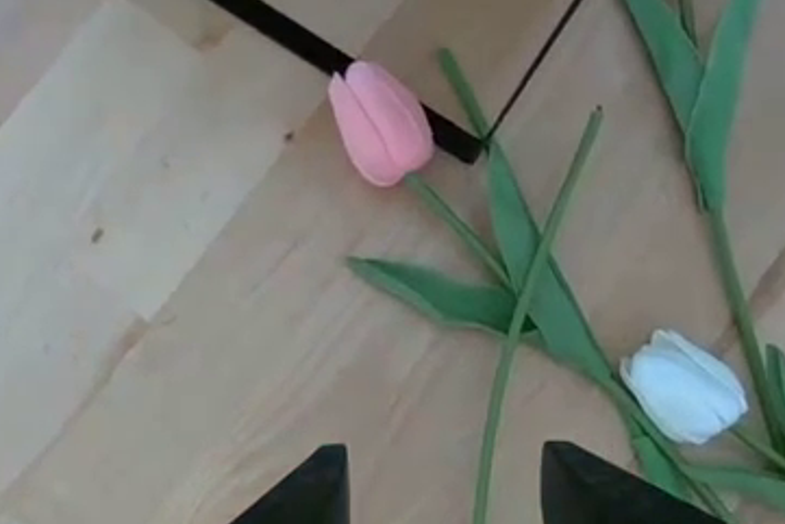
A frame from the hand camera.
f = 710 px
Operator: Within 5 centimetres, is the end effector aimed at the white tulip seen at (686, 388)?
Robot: Nope
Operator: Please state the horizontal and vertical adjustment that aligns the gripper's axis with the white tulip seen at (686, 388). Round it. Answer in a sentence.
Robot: The alignment correction needed for the white tulip seen at (686, 388) in the gripper frame is 10 centimetres to the right and 5 centimetres down.
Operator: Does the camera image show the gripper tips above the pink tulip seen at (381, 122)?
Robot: Nope.
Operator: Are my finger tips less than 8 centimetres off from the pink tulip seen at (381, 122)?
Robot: Nope
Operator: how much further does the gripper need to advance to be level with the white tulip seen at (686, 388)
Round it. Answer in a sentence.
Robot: Measured along the approach axis, the fingertips are short of the white tulip seen at (686, 388) by 14 centimetres.
